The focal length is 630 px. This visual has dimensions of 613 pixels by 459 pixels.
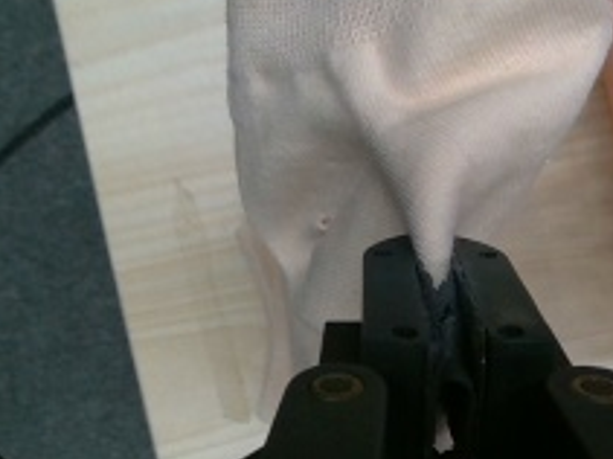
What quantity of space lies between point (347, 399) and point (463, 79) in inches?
2.56

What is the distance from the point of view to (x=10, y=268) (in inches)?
35.74

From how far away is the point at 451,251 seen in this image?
113 millimetres

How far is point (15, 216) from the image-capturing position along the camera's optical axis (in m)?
0.911

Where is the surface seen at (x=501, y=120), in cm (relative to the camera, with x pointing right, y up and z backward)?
(3.5, 2.0, -11.2)

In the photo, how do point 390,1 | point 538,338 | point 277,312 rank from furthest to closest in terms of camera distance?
point 277,312, point 390,1, point 538,338

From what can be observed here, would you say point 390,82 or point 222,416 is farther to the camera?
point 222,416

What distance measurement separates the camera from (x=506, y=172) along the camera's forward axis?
0.123 meters

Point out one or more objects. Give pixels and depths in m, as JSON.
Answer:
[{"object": "beige sock", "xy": [399, 97], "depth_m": 0.110}]

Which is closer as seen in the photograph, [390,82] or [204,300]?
[390,82]

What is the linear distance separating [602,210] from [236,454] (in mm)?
159

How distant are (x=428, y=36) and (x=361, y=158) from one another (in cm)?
2.9

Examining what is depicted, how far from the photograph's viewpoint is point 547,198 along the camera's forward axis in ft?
0.722

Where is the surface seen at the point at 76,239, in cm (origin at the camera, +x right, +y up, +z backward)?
(-31.0, -1.5, -89.8)

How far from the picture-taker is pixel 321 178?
139 mm

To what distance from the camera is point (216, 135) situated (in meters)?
0.236

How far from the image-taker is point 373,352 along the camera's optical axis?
0.258 feet

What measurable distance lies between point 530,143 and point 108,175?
16.6 cm
